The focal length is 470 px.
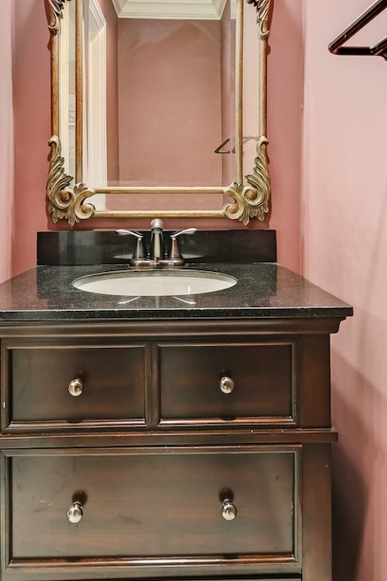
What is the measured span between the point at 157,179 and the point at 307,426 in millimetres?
812

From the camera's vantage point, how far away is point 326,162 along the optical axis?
119cm

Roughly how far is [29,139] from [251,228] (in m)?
0.70

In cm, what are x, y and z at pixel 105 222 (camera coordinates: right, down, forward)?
(-26, -20, 137)

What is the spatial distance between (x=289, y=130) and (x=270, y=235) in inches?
12.7

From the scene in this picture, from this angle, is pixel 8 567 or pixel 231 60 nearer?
pixel 8 567

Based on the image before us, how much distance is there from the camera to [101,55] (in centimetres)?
130

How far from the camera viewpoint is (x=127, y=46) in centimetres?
129

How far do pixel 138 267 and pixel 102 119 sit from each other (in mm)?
453

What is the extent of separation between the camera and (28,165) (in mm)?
1329

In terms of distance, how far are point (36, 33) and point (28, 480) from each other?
3.84 feet

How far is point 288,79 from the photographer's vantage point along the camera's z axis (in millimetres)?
1349

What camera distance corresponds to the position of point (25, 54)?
50.7 inches

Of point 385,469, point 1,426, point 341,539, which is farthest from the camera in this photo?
point 341,539

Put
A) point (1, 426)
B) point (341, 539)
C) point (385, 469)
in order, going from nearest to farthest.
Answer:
point (1, 426)
point (385, 469)
point (341, 539)

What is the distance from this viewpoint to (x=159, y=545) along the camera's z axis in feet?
2.82

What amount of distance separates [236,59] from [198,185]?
39 centimetres

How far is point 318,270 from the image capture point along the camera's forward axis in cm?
129

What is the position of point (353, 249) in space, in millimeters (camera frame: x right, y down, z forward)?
(353, -93, 1047)

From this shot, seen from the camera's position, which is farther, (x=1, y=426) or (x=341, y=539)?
(x=341, y=539)

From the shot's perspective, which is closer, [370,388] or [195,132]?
[370,388]

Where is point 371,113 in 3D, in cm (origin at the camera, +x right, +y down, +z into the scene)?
(36, -36, 92)

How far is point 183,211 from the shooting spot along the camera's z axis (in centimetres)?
137
